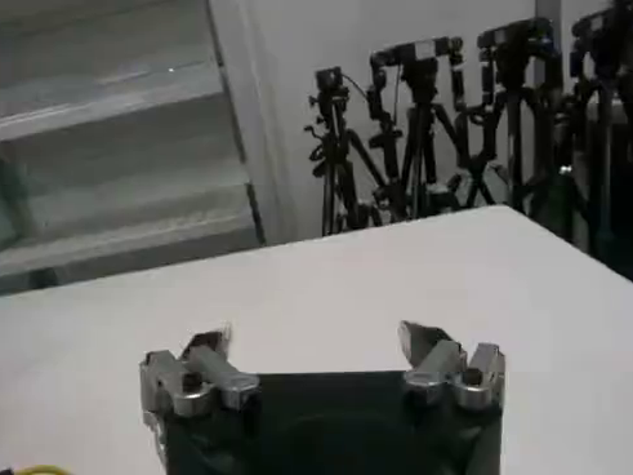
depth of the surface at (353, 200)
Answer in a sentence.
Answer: The camera is separated from the surface at (353, 200) by 1.182m.
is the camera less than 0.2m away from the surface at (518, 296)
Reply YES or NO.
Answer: NO.
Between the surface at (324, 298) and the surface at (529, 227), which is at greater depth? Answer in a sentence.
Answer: Given the surface at (324, 298) and the surface at (529, 227), the farther one from the lens is the surface at (529, 227).
